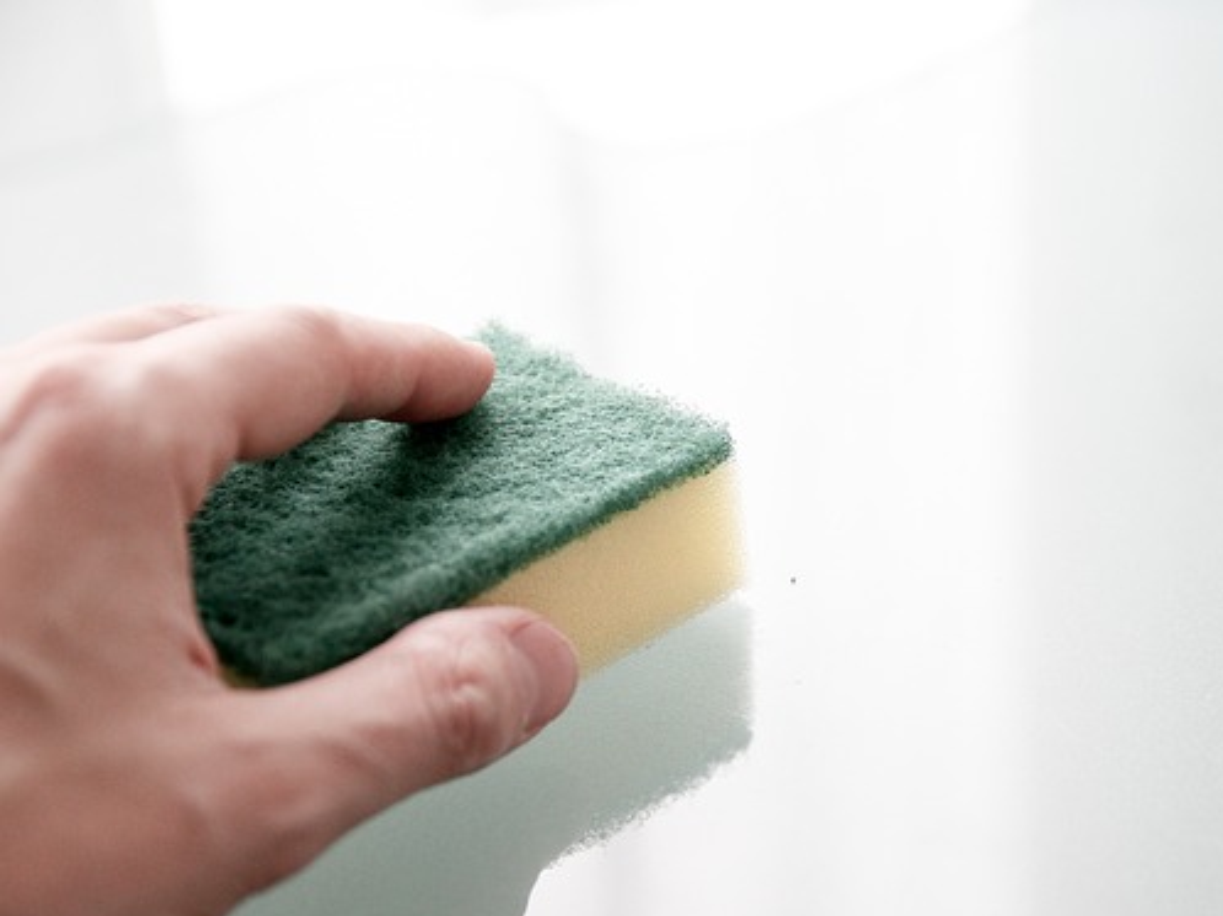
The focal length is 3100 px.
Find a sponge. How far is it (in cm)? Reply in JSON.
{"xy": [472, 521], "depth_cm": 50.3}
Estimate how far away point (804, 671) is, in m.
0.54
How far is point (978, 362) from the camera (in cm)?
60.7
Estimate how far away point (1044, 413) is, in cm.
59.2
